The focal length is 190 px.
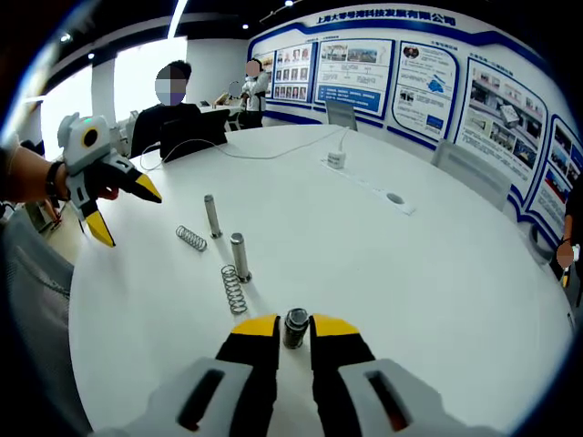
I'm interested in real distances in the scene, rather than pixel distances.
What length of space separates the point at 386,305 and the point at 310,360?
0.322 ft

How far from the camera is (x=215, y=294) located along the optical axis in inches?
6.69

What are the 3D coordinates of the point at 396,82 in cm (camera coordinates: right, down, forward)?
(108.8, -153.9, 141.4)

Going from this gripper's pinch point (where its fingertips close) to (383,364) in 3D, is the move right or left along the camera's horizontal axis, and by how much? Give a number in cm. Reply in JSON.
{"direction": "right", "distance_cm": 2.7}

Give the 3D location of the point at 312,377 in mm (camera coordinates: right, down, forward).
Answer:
(14, 121, 117)

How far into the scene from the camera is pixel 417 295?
0.597 ft

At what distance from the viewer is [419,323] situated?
153mm

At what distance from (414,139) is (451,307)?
204.2cm

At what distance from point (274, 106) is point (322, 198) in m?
3.68

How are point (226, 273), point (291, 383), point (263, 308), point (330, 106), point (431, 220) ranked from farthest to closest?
point (330, 106)
point (431, 220)
point (226, 273)
point (263, 308)
point (291, 383)

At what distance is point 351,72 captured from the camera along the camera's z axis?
5.772 ft

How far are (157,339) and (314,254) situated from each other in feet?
0.65

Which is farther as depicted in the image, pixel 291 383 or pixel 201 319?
pixel 201 319

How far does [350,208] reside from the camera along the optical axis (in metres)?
0.31

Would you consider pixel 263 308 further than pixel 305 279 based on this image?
No

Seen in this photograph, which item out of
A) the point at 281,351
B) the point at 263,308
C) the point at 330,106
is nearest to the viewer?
the point at 281,351

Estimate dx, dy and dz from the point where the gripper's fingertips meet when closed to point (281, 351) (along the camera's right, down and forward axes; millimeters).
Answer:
(-15, 43, 8)

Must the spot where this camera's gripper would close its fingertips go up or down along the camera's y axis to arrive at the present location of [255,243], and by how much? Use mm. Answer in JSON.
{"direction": "up", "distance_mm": 39}

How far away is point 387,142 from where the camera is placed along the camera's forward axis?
1.87 metres

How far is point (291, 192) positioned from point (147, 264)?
0.838ft

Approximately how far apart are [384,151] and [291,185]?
0.54 metres

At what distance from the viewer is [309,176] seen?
0.40m

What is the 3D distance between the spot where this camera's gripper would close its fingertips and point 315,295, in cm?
5.8

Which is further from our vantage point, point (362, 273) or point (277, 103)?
point (277, 103)

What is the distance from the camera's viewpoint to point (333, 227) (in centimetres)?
26.8

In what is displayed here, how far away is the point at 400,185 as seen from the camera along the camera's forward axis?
1.381ft

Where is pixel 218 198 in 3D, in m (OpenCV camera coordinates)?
(-0.130, -0.045, 0.302)
